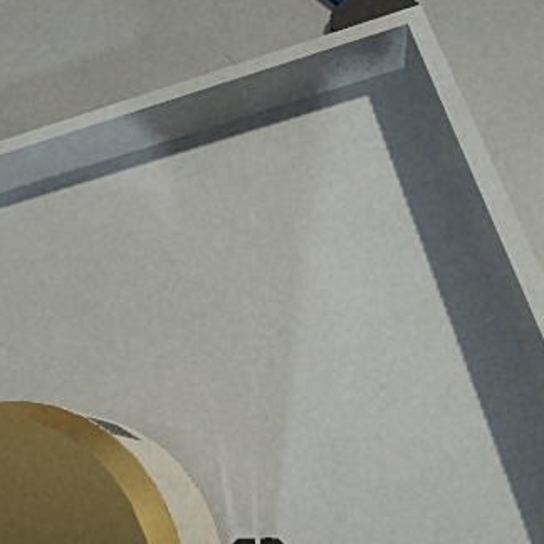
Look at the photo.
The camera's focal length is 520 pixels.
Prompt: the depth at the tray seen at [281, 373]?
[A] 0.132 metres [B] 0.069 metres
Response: [A]

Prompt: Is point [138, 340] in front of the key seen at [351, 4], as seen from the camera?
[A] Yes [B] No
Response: [A]

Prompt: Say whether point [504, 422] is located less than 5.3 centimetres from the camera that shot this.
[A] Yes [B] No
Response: [B]

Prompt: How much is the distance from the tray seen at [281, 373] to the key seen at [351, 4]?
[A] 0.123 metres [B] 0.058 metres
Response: [A]

